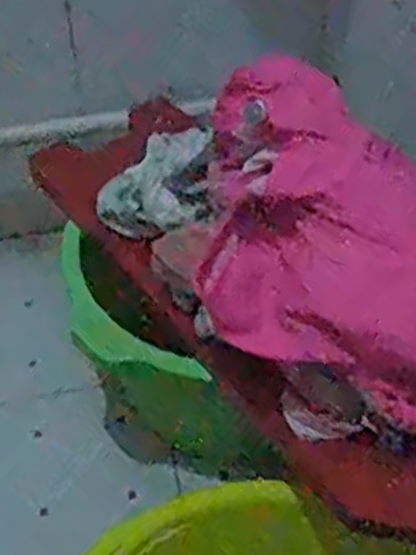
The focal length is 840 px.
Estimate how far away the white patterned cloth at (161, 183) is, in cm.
77.8
